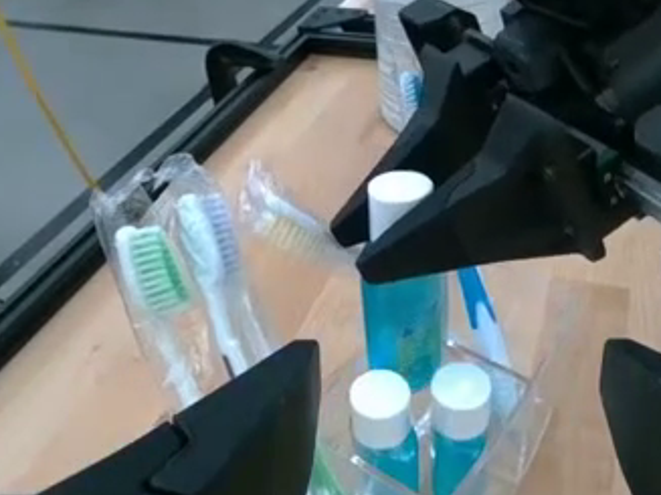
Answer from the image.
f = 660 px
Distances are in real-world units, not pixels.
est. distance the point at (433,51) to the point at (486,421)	0.137 m
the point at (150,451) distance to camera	0.070 m
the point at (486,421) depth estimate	0.234 m
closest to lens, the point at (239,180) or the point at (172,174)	the point at (172,174)
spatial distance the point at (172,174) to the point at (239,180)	0.323 m
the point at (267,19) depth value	3.020 m
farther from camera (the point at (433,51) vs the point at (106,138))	the point at (106,138)
